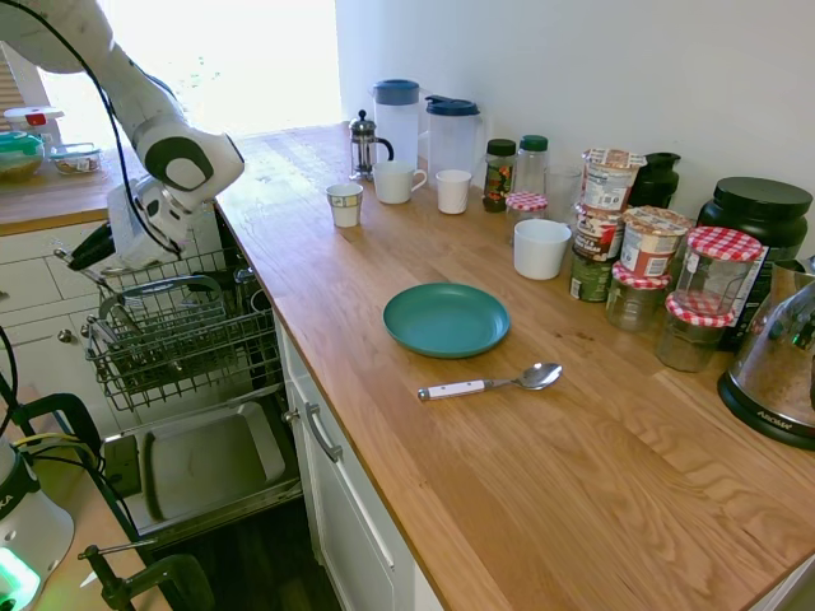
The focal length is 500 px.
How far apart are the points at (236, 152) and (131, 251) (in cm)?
23.3
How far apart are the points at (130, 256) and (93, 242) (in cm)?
12.3
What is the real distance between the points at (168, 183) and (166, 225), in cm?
7.1
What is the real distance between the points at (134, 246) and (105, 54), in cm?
29.9
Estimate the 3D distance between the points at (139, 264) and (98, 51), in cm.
34.1
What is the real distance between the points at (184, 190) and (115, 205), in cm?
17.8
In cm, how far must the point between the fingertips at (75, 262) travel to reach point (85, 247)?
3.4
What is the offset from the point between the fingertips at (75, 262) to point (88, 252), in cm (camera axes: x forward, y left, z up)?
-2.0, -3.5, 1.6
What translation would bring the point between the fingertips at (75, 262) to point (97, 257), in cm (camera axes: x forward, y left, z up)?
-0.9, -4.3, 0.8
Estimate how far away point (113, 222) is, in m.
0.850
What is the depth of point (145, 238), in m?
0.793
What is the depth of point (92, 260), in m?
0.857
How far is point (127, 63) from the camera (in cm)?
71.7
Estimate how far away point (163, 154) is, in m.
0.731
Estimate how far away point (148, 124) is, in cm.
73.4
